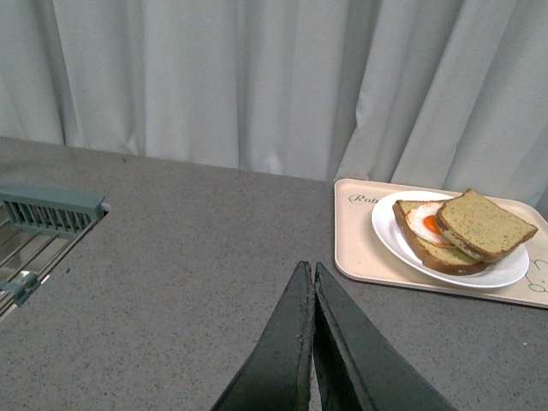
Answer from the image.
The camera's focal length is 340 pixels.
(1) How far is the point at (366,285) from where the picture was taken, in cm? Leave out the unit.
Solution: 46.2
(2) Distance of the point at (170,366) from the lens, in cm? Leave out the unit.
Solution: 35.0
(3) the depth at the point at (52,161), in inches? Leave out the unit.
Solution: 27.1
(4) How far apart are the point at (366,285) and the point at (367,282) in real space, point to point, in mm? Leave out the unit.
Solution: 7
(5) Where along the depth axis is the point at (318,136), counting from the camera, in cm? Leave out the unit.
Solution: 63.2
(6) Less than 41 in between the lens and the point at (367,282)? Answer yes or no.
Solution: yes
